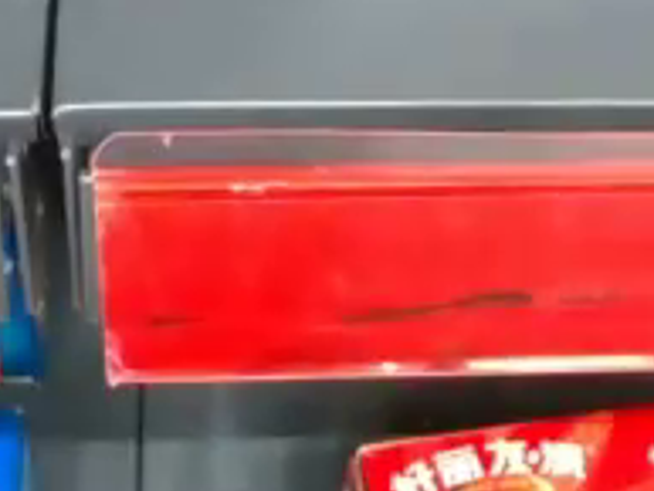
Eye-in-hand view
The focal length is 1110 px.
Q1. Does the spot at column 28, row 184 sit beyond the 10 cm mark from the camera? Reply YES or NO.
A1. YES.

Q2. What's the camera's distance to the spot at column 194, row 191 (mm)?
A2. Approximately 181 mm.

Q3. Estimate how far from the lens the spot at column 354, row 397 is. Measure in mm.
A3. Approximately 595 mm.

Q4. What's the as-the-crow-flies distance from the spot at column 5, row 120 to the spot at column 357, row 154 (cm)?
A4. Approximately 5.9 cm.

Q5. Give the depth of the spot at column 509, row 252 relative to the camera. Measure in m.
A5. Approximately 0.195 m.

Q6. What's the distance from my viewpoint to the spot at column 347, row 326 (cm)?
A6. Approximately 20.0 cm.

